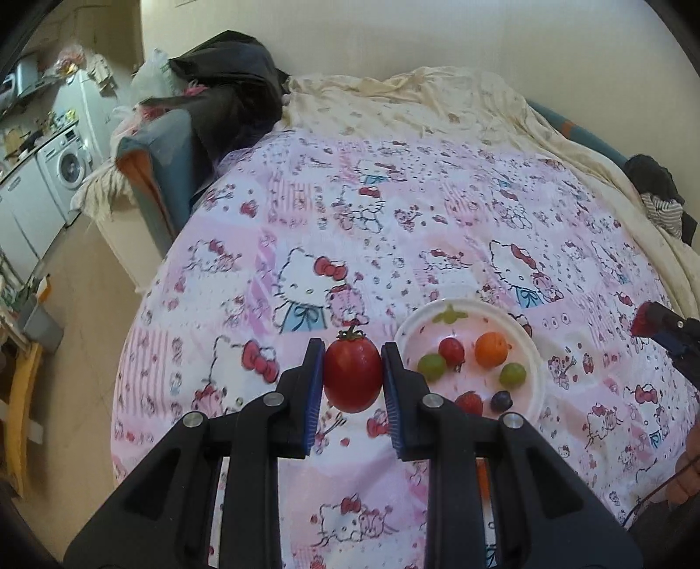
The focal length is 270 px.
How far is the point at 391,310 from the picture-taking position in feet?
1.033

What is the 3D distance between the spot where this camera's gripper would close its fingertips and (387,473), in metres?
0.165

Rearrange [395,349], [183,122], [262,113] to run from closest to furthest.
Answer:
[395,349] → [183,122] → [262,113]

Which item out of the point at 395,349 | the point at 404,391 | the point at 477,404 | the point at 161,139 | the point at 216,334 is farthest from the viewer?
the point at 161,139

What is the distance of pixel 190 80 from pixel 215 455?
113.5 centimetres

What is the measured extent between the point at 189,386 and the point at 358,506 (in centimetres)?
20.2

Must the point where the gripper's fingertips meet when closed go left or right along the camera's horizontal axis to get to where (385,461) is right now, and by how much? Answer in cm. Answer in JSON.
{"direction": "right", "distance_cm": 3.1}

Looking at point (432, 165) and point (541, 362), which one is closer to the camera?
point (541, 362)

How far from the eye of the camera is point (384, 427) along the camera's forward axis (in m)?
0.228

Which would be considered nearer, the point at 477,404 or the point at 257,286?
the point at 477,404

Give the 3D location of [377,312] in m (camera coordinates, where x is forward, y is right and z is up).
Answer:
(0.308, 0.029, -0.036)

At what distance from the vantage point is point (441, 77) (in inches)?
39.76

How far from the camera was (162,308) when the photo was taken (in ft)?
0.847

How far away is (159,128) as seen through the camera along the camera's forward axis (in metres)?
0.293

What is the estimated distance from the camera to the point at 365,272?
354 mm

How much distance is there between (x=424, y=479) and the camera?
19.9cm

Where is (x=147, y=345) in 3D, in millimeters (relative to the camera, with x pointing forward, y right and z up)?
(232, -229, -73)

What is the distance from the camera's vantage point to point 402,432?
0.225ft

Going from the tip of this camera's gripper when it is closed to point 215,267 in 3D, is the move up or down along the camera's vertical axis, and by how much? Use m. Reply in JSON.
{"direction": "up", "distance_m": 0.051}

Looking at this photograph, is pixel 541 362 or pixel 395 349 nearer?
pixel 395 349

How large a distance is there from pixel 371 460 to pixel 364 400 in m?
0.146

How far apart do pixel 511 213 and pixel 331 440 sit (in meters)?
0.516

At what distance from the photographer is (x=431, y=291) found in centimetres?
33.5

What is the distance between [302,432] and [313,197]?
0.431 meters

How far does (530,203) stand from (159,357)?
0.731 meters

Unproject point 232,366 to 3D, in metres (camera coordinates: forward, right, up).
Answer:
(0.246, -0.121, -0.087)

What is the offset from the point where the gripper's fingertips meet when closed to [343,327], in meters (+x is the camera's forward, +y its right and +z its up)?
(0.161, -0.009, -0.016)
